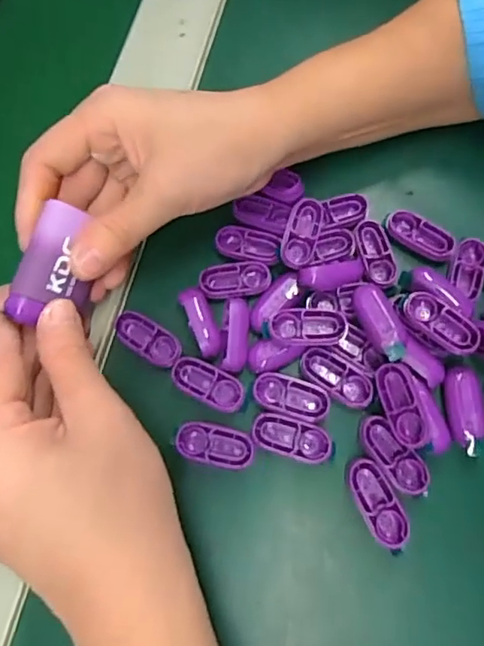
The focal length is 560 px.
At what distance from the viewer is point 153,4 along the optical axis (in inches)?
13.70

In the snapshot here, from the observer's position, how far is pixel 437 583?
250 mm

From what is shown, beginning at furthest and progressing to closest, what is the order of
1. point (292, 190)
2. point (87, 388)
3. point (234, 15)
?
point (234, 15)
point (292, 190)
point (87, 388)

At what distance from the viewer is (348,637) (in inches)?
9.59

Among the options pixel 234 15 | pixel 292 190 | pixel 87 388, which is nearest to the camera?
pixel 87 388

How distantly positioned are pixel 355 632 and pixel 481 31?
258mm

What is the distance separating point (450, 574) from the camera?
250 mm

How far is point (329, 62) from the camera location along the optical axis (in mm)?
244

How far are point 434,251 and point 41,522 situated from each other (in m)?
0.20

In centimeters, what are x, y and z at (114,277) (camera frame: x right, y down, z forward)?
(-5.7, -2.4, 25.7)

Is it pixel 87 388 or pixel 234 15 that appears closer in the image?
pixel 87 388

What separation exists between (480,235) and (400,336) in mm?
80

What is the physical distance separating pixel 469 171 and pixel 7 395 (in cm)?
23.9

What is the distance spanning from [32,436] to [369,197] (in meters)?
0.19

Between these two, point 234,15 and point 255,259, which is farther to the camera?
point 234,15

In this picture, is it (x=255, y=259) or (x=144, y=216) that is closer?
(x=144, y=216)

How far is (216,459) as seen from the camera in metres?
0.25

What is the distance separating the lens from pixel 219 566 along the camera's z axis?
0.25 m

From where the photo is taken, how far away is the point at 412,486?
9.67 inches

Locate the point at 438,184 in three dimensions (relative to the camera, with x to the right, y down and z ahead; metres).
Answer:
(0.103, -0.075, 0.283)

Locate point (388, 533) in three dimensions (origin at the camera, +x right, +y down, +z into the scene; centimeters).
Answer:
(5.9, 7.9, 24.3)

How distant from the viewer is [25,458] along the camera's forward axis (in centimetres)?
19.3

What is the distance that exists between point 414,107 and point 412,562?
19.9 cm
